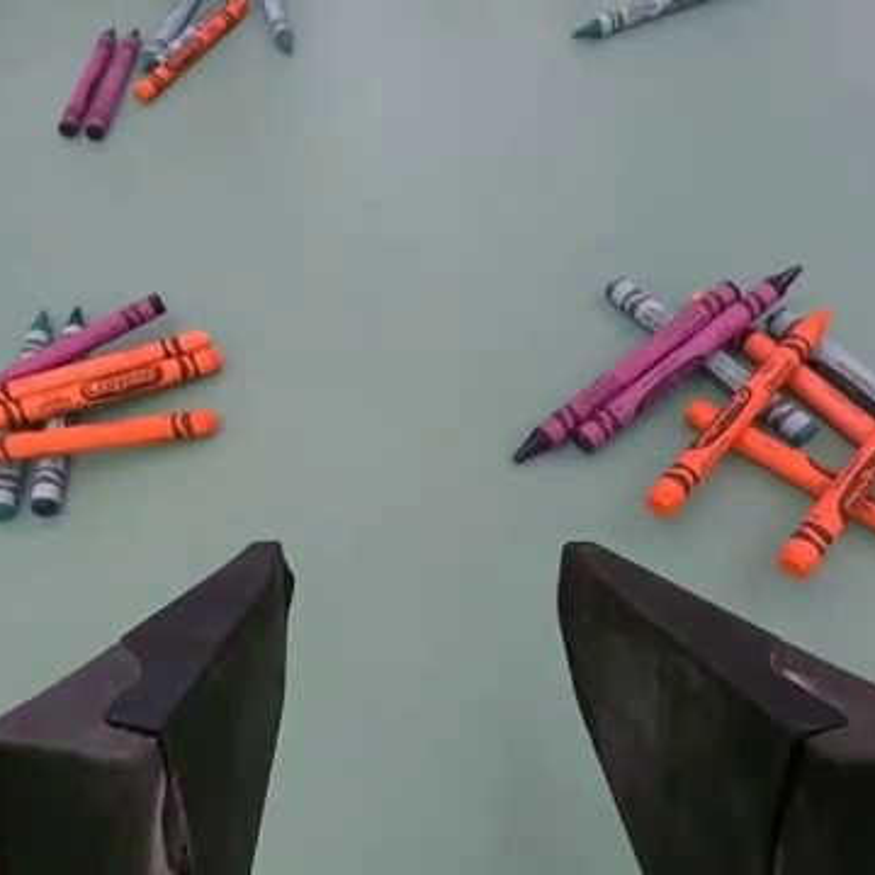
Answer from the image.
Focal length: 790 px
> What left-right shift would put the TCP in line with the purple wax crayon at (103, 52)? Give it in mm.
141 mm to the left
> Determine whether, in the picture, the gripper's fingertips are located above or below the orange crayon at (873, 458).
below
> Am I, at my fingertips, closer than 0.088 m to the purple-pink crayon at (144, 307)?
no
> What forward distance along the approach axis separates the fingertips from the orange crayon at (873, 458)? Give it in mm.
110 mm
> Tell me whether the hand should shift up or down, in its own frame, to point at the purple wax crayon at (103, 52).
up
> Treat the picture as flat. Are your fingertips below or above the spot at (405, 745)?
above
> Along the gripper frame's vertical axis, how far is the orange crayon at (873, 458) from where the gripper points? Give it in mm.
23 mm down
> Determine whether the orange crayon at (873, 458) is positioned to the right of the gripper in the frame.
yes
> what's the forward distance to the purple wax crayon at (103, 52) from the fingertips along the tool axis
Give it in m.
0.36 m
